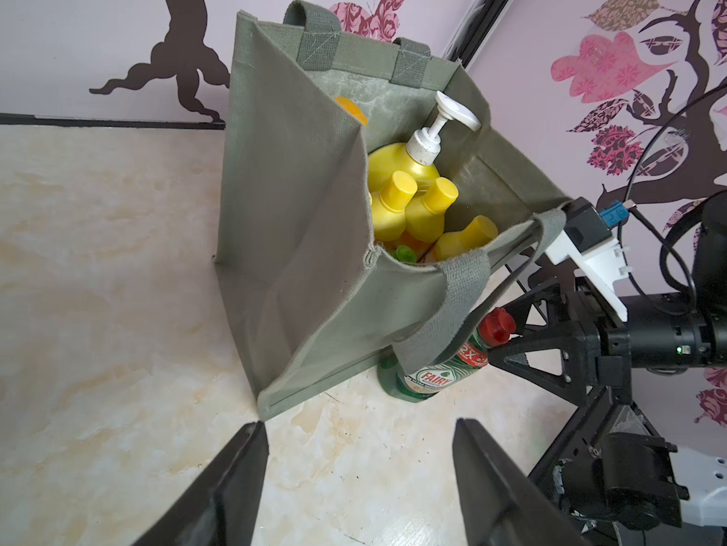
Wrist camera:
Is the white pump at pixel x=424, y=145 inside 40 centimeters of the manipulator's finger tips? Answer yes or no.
Yes

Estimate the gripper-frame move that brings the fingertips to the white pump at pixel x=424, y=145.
7.3 centimeters right, 4.5 centimeters up, 29.3 centimeters forward

